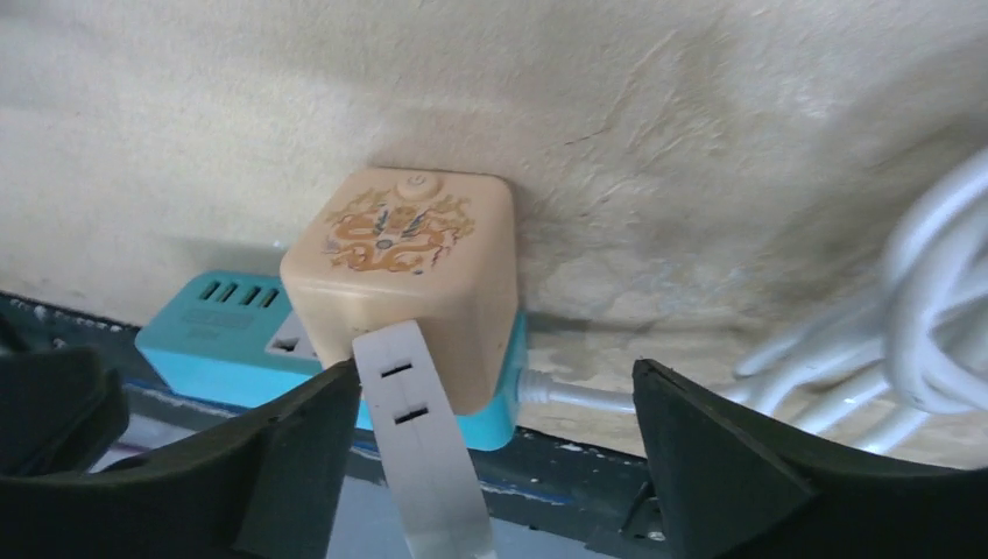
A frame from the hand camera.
### After going 9 centimeters forward, am I still short of the teal power strip at pixel 224,344?
No.

### Whether the teal power strip at pixel 224,344 is to the gripper's right.
No.

